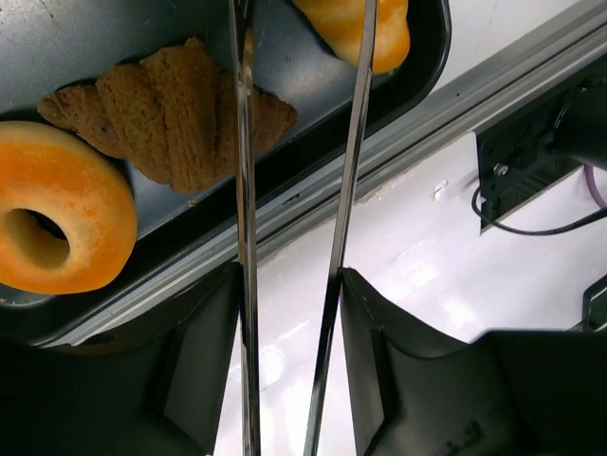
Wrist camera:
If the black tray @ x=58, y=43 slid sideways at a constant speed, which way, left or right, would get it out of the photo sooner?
Left.
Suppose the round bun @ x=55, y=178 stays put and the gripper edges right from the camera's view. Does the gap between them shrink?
No.
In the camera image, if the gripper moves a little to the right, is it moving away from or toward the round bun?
Away from.
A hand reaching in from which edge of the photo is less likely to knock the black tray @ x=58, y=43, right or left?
Right.
